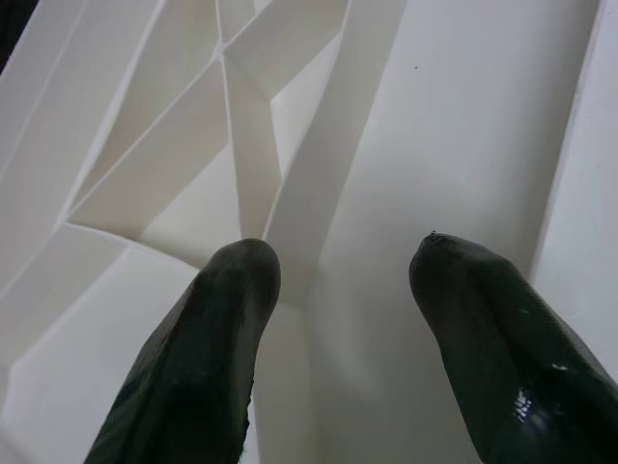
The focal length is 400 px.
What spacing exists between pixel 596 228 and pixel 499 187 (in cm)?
3.8

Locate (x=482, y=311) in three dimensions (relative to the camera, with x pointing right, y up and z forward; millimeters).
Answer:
(29, -14, 68)

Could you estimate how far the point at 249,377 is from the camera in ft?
0.241

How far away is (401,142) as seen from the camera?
0.157 m

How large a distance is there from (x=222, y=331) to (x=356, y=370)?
76 mm

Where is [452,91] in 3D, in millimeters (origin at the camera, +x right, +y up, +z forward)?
(54, 56, 154)

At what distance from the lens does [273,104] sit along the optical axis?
19.1 centimetres

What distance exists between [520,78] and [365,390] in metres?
0.123

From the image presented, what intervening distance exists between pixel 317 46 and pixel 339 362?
0.458ft

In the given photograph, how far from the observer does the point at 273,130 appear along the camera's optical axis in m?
0.185

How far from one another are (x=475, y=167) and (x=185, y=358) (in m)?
0.120

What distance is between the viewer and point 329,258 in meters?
0.154

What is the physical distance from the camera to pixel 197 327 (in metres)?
0.063

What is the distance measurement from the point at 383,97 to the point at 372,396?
0.400ft

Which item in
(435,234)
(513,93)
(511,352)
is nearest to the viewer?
(511,352)

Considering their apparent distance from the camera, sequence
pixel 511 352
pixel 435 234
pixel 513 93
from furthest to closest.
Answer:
pixel 513 93, pixel 435 234, pixel 511 352

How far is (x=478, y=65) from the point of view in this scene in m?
0.153

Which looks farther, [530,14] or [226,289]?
[530,14]

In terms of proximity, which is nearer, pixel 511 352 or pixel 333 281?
pixel 511 352

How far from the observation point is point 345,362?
132 mm

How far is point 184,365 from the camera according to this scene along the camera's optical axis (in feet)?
0.192

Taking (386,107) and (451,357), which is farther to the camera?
(386,107)

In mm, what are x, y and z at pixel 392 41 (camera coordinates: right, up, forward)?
(34, 84, 172)
